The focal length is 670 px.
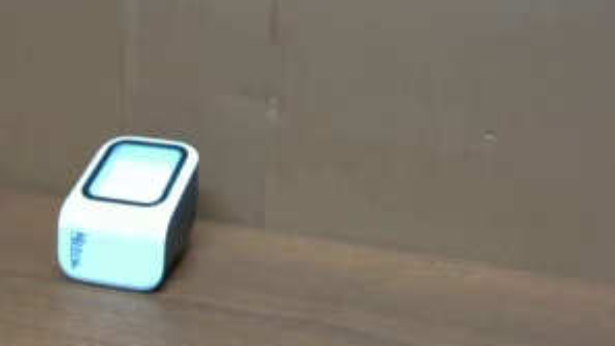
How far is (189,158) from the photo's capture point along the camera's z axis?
57.8 cm

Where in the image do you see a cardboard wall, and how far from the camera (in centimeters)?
(433,48), 60.0 centimeters

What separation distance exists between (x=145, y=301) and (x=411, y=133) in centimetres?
28.0

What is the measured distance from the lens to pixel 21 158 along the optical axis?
717mm

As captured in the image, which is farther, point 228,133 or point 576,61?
point 228,133

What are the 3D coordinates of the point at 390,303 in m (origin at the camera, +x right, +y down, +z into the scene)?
(0.065, 0.105, 0.536)

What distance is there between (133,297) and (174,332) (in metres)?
0.062

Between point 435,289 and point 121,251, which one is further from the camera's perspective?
point 435,289

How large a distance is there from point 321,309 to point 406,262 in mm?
124

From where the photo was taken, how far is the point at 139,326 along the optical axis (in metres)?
0.471

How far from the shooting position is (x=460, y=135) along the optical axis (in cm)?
61.4

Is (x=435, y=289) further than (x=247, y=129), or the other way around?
(x=247, y=129)

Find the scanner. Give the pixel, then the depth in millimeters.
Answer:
[129, 214], 518 millimeters

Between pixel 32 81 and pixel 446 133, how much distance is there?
0.418 m

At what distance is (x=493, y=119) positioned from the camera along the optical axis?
605mm

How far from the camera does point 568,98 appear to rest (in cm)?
58.7

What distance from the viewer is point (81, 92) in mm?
681

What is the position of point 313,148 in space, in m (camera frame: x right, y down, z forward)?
(0.005, -0.022, 0.645)

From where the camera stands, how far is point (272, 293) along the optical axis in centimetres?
53.7
